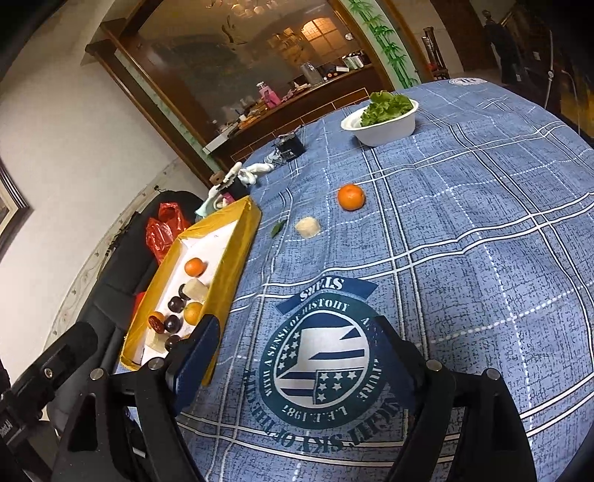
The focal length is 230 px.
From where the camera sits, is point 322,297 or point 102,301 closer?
point 322,297

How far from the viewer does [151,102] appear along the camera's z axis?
1220 mm

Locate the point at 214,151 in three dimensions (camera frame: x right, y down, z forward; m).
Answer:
(-0.556, -0.731, 1.412)

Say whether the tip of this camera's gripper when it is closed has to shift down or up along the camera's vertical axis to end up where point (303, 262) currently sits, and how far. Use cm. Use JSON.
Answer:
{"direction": "up", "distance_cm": 2.9}

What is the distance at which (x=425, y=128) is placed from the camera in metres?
0.303

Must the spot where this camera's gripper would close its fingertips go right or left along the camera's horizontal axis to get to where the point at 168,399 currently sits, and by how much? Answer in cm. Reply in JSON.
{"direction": "left", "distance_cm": 4.4}

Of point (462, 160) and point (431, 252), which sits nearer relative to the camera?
point (431, 252)

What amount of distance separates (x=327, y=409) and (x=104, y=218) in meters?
1.673

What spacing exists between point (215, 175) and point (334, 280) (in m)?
0.399

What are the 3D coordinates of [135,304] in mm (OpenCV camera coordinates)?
(-848, 261, 990)

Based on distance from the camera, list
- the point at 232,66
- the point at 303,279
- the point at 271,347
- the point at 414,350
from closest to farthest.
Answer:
the point at 414,350, the point at 271,347, the point at 303,279, the point at 232,66

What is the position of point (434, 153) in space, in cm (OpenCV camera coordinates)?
(19.8, -14.4, 25.2)

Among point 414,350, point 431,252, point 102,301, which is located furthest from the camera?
point 102,301

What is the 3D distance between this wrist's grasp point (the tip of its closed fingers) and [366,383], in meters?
0.074

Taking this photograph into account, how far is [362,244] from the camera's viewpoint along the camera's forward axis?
0.230 metres

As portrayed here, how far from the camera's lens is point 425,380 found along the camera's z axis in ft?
0.202

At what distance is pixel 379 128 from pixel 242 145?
4.058 ft

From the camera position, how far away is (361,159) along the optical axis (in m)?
0.340

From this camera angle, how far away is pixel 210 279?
0.355 m

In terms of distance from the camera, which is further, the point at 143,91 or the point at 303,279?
the point at 143,91

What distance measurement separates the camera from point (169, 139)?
4.577 feet

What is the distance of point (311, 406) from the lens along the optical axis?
0.476ft

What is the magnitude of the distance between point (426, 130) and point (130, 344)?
25.25 inches

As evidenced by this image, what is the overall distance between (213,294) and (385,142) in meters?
0.345

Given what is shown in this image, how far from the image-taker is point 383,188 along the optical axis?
27.0 centimetres

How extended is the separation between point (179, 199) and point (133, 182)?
447mm

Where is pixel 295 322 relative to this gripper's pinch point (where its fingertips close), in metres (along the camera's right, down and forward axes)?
(0.001, 0.026, 0.079)
